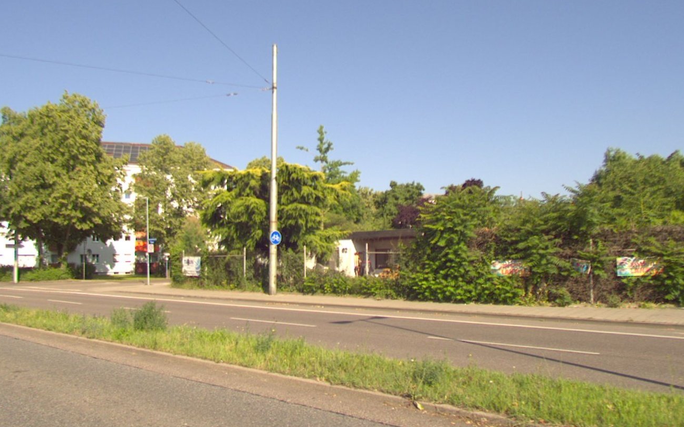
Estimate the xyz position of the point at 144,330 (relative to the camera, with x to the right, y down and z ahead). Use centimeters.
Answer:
(-366, 209, 936)

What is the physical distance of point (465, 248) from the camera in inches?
727

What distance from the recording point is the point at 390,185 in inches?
2382

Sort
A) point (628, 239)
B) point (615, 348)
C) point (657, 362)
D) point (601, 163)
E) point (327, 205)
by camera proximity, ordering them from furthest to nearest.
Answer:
1. point (601, 163)
2. point (327, 205)
3. point (628, 239)
4. point (615, 348)
5. point (657, 362)

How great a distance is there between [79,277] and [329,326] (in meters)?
41.8

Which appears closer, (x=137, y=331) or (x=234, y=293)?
(x=137, y=331)

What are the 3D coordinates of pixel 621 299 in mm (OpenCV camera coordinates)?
(8436, 2557, 16542)

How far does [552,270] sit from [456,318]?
459cm

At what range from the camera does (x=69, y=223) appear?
39997 millimetres

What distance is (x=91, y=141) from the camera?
42211 mm

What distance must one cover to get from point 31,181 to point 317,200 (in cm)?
2634

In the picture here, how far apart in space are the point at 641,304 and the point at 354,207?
5452 centimetres

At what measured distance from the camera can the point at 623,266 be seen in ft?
54.8

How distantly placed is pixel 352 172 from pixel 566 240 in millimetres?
27330

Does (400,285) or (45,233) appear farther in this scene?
(45,233)

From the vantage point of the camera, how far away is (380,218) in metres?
57.6

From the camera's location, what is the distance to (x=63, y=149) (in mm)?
41716

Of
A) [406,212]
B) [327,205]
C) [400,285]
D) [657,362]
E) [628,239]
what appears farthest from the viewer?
[406,212]

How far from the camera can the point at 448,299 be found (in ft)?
60.8

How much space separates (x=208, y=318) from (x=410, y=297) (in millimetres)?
8460

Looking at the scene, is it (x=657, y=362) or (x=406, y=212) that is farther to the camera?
(x=406, y=212)

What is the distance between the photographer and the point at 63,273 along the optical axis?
42.6 m

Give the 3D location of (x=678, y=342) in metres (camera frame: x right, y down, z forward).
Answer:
(5.90, 2.22, 9.63)
